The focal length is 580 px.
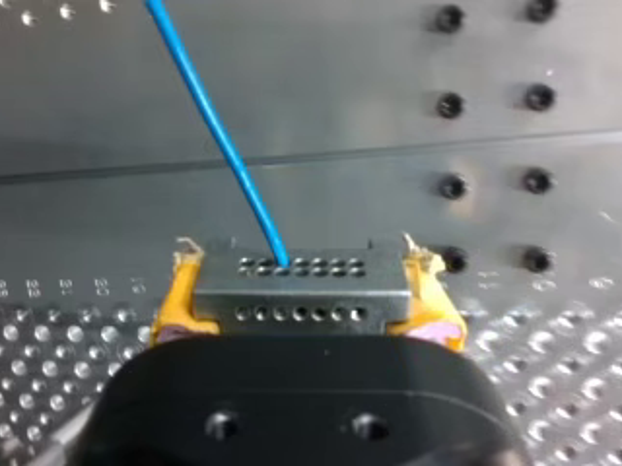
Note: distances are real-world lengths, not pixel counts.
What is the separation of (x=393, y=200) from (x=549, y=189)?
63 mm

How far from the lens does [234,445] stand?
70 millimetres

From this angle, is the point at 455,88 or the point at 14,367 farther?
the point at 14,367

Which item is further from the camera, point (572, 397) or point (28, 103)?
point (28, 103)

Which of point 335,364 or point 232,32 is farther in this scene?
point 232,32

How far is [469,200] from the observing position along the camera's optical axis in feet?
0.82

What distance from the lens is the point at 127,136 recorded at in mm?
288

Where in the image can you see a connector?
[331,278]

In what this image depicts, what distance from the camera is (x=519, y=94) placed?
0.772 feet

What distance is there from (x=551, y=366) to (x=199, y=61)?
0.681 ft

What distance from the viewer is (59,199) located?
12.07 inches

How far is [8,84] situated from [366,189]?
190 millimetres

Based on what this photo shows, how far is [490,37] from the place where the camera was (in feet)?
0.77

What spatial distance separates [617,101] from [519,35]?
4.5 cm

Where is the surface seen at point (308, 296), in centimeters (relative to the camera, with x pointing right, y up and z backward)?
(-0.1, -1.2, -11.4)

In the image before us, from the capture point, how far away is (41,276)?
1.051 feet

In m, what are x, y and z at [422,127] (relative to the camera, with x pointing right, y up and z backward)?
(0.047, 0.045, -0.248)

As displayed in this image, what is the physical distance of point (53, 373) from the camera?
33.3cm
